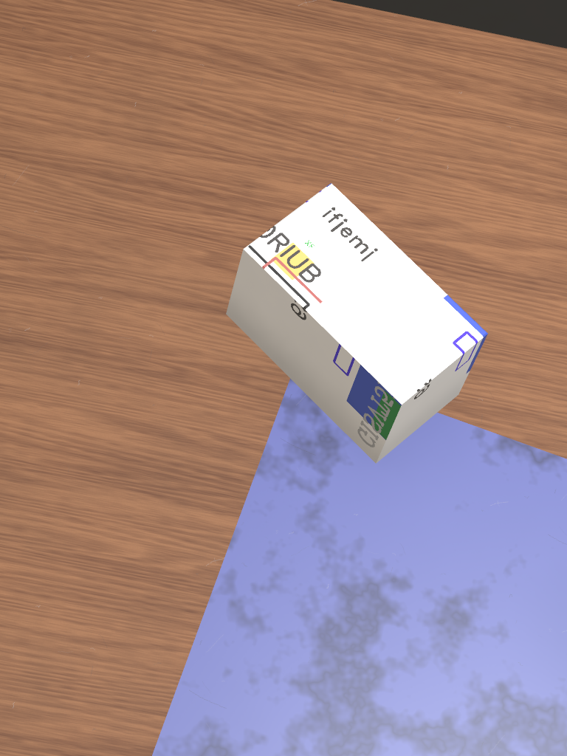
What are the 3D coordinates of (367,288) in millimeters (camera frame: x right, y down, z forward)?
(45, -48, 1209)

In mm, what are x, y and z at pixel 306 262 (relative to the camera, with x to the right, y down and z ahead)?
(12, -62, 1211)

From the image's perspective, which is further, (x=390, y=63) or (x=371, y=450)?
(x=390, y=63)

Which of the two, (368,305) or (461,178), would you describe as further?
(461,178)

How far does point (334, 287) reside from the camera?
1.206 meters

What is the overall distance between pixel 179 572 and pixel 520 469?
204 millimetres

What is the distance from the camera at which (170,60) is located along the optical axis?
1.349 meters

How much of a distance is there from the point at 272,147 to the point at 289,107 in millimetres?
31

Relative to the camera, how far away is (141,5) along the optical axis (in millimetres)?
1365

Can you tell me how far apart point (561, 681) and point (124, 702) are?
234 millimetres

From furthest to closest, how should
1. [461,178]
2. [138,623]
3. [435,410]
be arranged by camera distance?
[461,178] → [435,410] → [138,623]

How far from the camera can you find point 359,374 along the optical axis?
47.07 inches

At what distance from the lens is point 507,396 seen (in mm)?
1277

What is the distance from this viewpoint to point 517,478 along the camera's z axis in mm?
1253

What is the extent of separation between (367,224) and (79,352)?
0.574ft

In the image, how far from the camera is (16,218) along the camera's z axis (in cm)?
128.2

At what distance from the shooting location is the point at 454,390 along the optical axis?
125.4 cm
